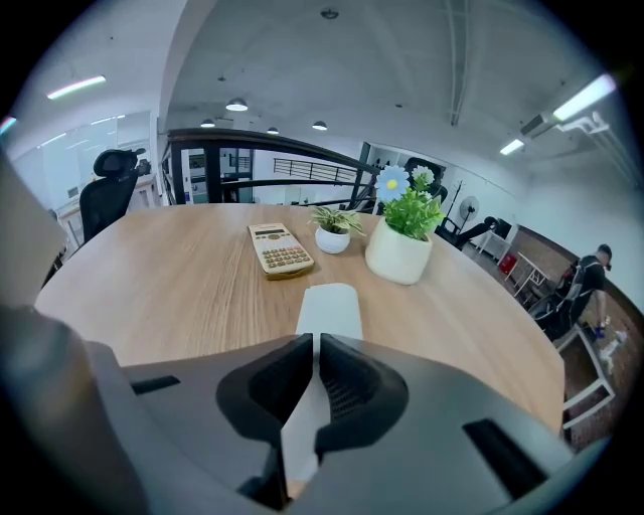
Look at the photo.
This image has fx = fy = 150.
The point at (380, 294) vs the point at (229, 346): is the first one nearer the camera? (yes/no)
no
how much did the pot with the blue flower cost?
I can't tell its price from a photo.
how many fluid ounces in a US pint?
There are 16 US fluid ounces in a US pint.
Distance between the calculator near (280, 247) and the bigger plant pot near (398, 251) please
17.8 centimeters
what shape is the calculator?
Rectangular with rounded corners
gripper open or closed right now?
The gripper looks closed or nearly so, with its two black fingertips close together.
Is the distance from the camera to the point at (372, 330) greater than the distance to the bigger plant pot near (398, 251)? (yes/no)
no
